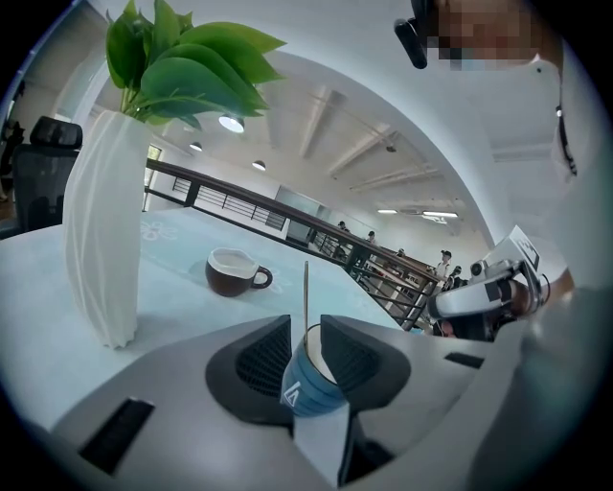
Prompt: Could you estimate how far the point at 196,249 is from the camera?
Response: approximately 35.3 cm

Prompt: which one is more distant the point at 312,307 or the point at 283,260
Response: the point at 283,260

Prompt: Along the viewing direction, how far away is the point at 407,174?
Response: approximately 320.8 cm

Prompt: How far does the camera sit from the point at 315,120?
Response: approximately 299.8 cm

Prompt: So which is further, the point at 206,290 or the point at 245,232?
Response: the point at 245,232

